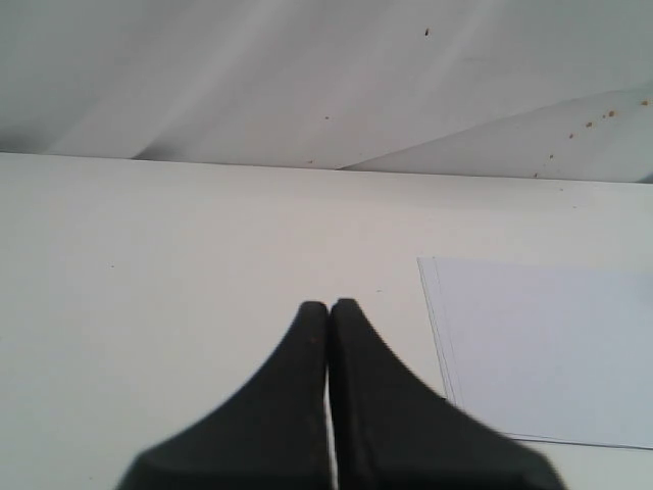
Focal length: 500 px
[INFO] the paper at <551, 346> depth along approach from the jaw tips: 10 inches
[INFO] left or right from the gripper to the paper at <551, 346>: right
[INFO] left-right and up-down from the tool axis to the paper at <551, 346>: right by 7 inches, then down by 6 inches
